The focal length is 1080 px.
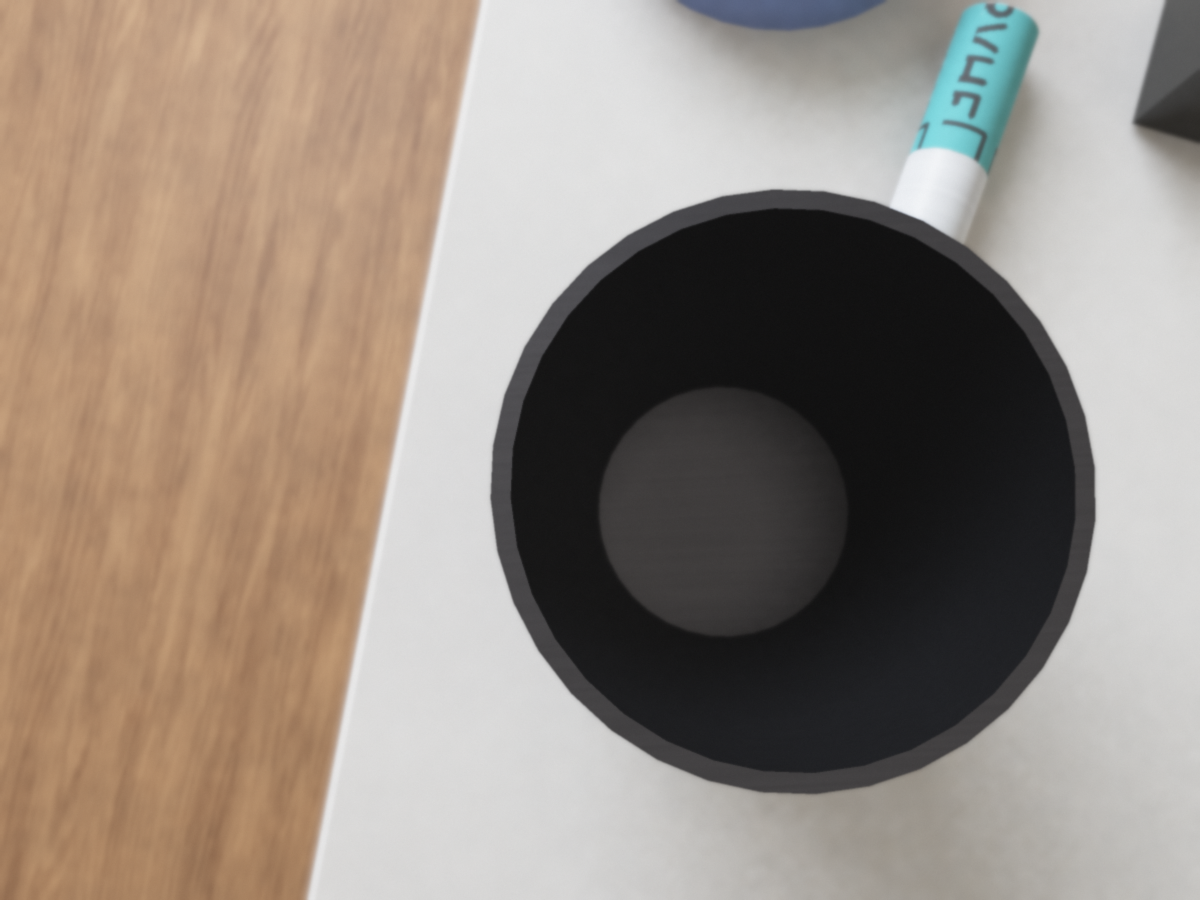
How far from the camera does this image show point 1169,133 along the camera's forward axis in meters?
0.257

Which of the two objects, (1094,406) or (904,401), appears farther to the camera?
(1094,406)

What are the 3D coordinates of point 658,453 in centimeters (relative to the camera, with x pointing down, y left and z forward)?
(0.1, -1.3, 24.6)

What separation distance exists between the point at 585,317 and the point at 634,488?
0.274 feet

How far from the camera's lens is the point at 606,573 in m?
0.230

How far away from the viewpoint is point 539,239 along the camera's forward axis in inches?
10.05

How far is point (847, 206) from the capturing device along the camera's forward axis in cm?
16.3

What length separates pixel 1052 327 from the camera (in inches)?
9.99

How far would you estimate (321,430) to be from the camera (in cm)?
115.3

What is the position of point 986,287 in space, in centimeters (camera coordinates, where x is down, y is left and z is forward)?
(-2.4, -5.8, 16.2)

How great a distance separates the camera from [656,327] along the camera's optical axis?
0.648 ft

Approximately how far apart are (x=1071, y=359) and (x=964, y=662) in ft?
0.373

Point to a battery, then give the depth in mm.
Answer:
[966,117], 240 mm

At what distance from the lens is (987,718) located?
15.5 cm

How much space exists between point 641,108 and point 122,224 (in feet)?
3.515

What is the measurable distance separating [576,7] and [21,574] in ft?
3.575

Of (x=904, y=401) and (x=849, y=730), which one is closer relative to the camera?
(x=849, y=730)

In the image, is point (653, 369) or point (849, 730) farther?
point (653, 369)
